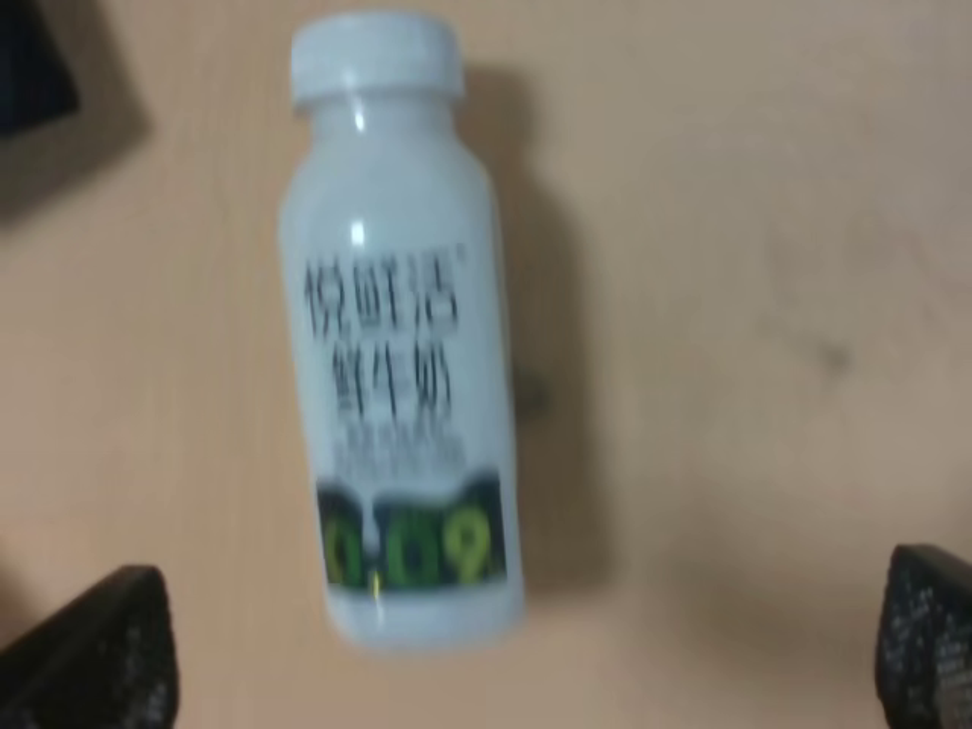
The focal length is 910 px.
Horizontal and vertical move so the jaws point at the bottle located at (398, 327) (cm)? No need to be exact. Answer in a sentence.
=> Go 2 cm to the left and 0 cm up.
Along the gripper's pointing direction, how far is the fingertip plane from the bottle located at (398, 327) (cm)? No need to be exact. Tell me briefly.
=> Roughly 9 cm ahead of the tips.
